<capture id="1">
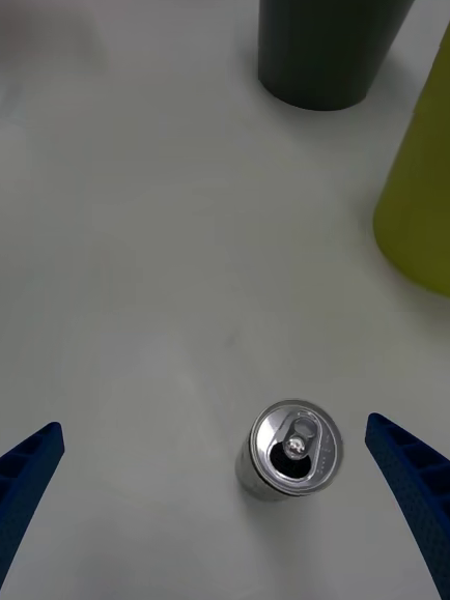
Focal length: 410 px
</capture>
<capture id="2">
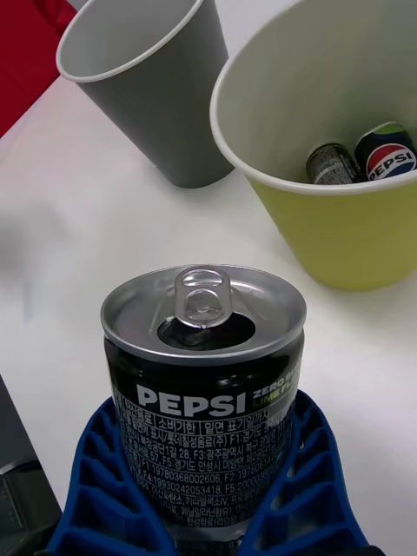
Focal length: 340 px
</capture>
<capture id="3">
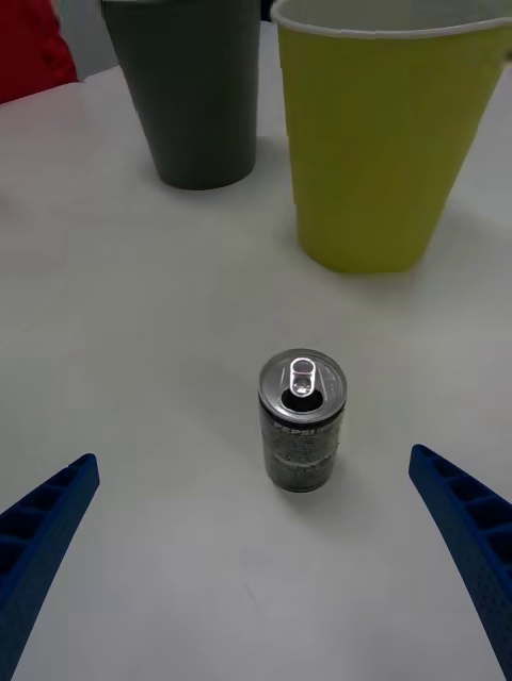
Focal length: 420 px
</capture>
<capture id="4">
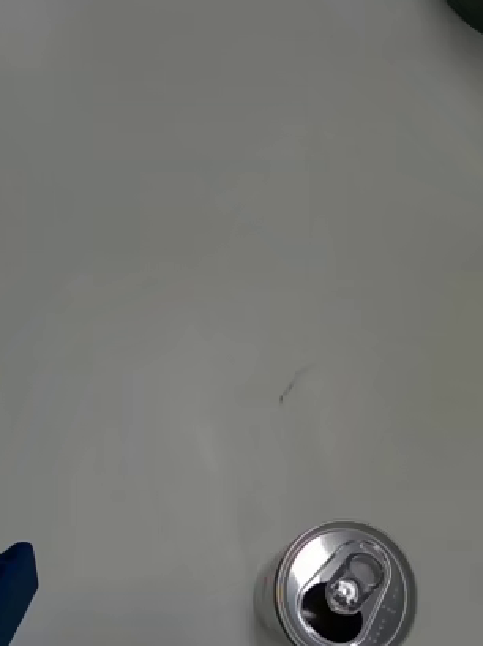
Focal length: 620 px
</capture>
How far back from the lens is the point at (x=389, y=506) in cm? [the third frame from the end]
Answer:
30.1 centimeters
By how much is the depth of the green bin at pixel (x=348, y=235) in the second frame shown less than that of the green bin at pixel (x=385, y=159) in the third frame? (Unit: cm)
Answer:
10.2 centimeters
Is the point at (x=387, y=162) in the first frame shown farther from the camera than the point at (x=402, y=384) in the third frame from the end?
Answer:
yes
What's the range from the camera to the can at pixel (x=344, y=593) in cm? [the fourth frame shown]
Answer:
21.3 centimeters
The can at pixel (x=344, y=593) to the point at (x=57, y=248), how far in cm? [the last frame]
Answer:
25.5 centimeters
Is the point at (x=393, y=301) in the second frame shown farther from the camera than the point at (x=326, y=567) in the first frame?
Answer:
yes
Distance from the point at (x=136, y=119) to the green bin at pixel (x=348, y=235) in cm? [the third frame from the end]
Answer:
30.0 centimeters
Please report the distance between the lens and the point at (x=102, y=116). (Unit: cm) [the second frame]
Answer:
74.4 centimeters
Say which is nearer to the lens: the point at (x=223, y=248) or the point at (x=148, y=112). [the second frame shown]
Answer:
the point at (x=148, y=112)
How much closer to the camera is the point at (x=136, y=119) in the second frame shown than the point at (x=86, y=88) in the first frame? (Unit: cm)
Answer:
9.9 centimeters
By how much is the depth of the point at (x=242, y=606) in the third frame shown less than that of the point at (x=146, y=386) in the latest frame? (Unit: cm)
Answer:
9.1 centimeters
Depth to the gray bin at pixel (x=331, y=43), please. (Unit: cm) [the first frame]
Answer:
45.6 centimeters
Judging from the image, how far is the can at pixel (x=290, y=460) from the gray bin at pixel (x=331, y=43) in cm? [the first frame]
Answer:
44.6 centimeters
